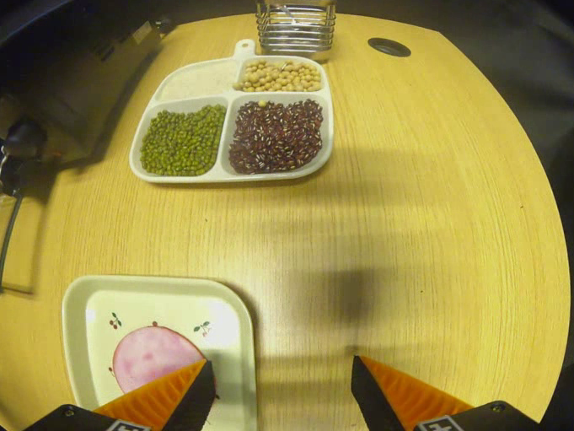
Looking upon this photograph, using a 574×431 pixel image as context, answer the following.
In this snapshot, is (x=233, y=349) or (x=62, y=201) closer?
(x=233, y=349)

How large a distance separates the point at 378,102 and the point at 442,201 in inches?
4.47

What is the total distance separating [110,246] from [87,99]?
0.15 m

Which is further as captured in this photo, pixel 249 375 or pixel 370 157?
pixel 370 157

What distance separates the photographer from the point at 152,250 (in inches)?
6.81

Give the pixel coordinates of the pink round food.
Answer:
(149, 357)

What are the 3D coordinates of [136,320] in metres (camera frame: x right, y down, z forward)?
(-0.105, 0.078, 0.152)

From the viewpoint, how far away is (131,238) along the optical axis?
17.6cm

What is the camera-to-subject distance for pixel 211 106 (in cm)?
20.1

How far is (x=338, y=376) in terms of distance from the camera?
14.0cm

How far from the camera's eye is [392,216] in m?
0.18

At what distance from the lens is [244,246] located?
172mm

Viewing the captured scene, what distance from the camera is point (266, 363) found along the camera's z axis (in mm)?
144

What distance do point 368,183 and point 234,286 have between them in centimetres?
12.2

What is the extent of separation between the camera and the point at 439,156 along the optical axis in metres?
0.20

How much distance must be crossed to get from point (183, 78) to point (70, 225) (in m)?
0.18

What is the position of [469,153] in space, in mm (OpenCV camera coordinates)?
(162, -71, 197)

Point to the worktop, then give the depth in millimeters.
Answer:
(412,224), 174 millimeters

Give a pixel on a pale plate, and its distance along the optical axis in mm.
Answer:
[235,350], 144 mm
